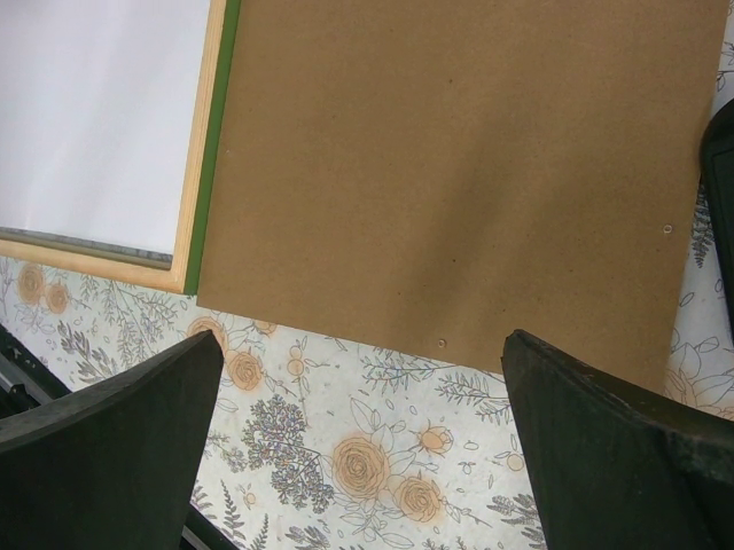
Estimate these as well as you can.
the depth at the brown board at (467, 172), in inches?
Approximately 11.6 in
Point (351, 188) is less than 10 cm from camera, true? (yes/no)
No
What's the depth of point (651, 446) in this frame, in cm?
Approximately 7.2 cm
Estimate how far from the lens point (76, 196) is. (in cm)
Approximately 43.3 cm
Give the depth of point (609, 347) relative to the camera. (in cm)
Approximately 26.0 cm
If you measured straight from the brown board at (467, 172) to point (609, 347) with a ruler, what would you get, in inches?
Approximately 4.9 in
